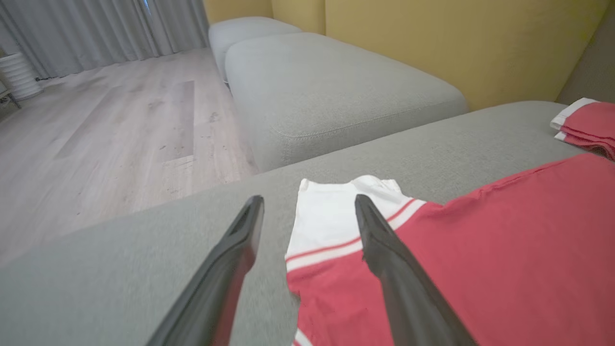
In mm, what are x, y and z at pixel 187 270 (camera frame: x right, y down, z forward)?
(-116, 85, 224)

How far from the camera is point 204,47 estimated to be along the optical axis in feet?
9.614

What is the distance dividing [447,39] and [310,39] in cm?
63.0

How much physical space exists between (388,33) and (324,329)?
3.367 ft

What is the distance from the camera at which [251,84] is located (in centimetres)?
74.2

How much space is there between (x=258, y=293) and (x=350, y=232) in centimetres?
10.0

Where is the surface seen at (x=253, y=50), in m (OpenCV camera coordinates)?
(-0.229, -0.569, 0.998)

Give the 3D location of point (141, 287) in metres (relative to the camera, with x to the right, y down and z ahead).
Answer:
(-0.156, 0.099, 0.216)

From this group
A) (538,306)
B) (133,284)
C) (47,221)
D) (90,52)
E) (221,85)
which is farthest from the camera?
(90,52)

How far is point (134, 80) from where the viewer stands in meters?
2.083

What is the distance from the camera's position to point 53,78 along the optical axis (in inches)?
99.27

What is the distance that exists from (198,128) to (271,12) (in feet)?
5.403

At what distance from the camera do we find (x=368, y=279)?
197 millimetres

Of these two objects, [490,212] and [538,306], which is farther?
[490,212]

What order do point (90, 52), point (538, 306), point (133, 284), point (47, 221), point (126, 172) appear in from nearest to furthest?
point (538, 306), point (133, 284), point (47, 221), point (126, 172), point (90, 52)

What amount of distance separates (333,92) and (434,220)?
44.0cm

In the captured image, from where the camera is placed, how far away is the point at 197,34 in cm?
285.9

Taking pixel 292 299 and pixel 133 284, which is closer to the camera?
pixel 292 299

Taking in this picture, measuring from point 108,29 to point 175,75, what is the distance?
4.495 feet

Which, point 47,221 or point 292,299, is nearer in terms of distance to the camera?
point 292,299

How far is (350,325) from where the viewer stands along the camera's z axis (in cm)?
17.6

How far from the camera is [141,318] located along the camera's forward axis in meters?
0.194

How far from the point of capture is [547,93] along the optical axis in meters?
0.622
